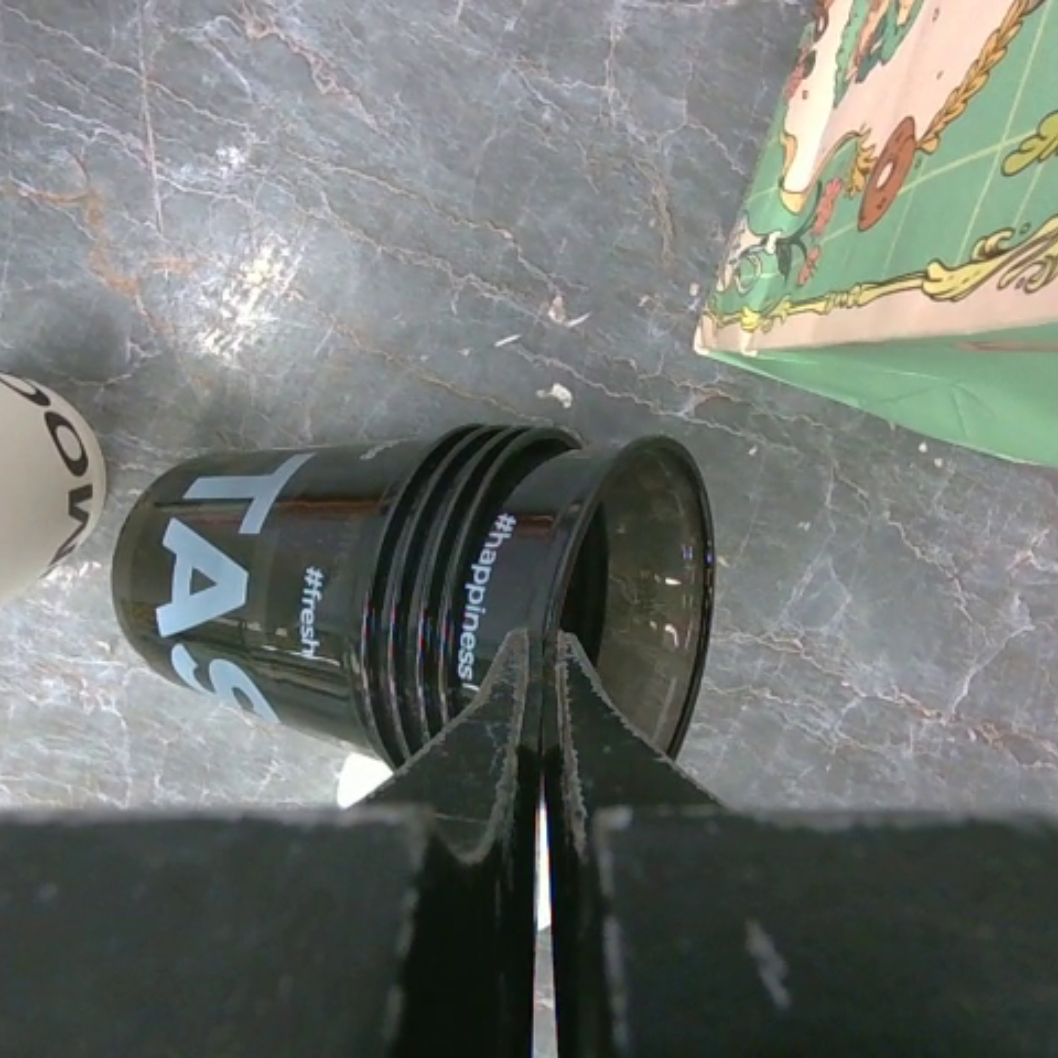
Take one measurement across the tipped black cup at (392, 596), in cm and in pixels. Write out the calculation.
True size ≈ 15.1 cm
Edge pixels: (116, 607), (713, 584)
Size in the image = √((713 − 116)² + (607 − 584)²) = 597 px
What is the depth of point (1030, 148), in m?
0.10
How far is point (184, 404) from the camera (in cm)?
26.2
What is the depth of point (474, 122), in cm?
25.1
